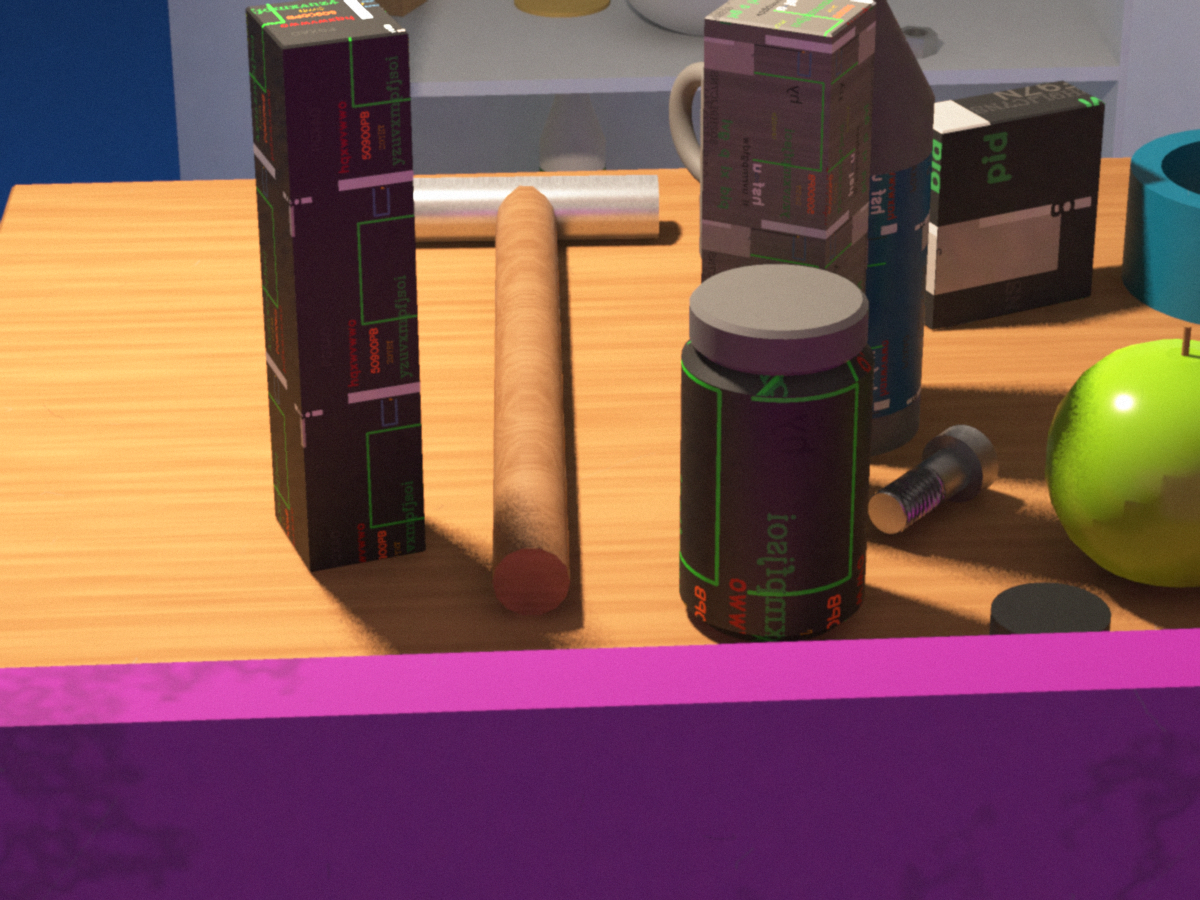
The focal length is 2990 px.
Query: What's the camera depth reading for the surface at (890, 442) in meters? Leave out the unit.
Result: 1.071
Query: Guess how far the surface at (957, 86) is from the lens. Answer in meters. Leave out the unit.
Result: 2.804
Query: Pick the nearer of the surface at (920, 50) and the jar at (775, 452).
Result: jar at (775, 452)
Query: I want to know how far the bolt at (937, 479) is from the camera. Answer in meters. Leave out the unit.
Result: 1.014
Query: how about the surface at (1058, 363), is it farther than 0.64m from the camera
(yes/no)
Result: yes
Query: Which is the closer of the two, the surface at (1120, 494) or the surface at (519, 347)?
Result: surface at (1120, 494)
